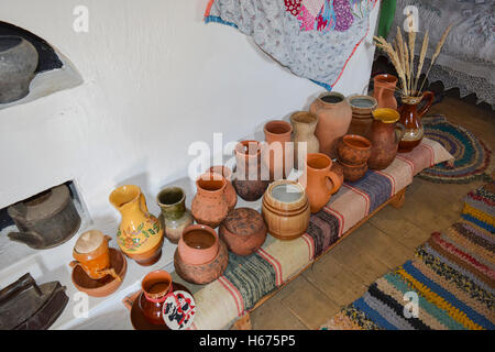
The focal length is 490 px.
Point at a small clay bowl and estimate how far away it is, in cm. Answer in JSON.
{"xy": [103, 282], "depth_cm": 146.2}
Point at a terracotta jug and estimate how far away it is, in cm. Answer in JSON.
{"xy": [136, 226], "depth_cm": 146.9}
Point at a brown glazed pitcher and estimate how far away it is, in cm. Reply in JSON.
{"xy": [384, 138], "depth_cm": 183.2}
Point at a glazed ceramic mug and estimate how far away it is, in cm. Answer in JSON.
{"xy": [94, 254], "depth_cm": 139.1}
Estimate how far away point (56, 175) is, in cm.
144.0
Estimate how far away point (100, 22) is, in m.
1.339
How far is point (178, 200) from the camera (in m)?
1.532
